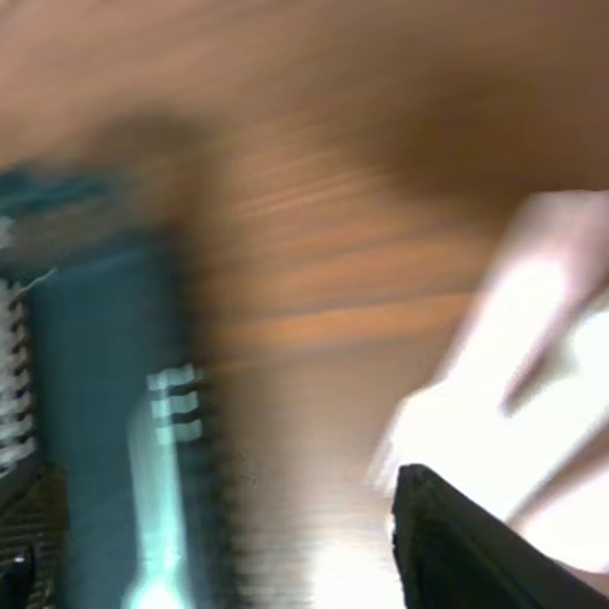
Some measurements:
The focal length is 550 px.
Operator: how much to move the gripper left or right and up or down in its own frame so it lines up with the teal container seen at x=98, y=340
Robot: The gripper should go 7.4 cm to the left and 7.8 cm down.
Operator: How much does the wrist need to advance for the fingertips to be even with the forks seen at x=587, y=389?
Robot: About 13.1 cm along the axis.
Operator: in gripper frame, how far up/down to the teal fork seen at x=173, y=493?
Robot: The up/down move of the end effector in its own frame that lines it up with the teal fork seen at x=173, y=493 is 13.5 cm down.
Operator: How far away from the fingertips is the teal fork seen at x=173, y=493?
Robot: It's 19.9 cm.
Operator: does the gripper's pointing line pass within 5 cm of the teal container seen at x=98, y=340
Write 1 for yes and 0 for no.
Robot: 0
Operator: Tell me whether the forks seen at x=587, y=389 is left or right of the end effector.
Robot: Confirmed: right.
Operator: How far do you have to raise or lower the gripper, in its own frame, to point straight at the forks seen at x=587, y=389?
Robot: In the gripper frame, the vertical correction needed to align with the forks seen at x=587, y=389 is 6.3 cm down.
